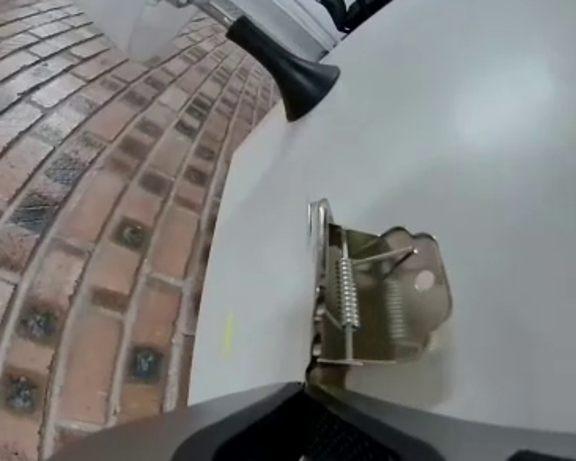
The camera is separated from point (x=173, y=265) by 11.6 in.
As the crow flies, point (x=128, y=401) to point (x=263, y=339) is 6.5 in.
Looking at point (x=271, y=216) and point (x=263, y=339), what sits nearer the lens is point (x=263, y=339).
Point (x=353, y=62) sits 10.4 in from the camera.
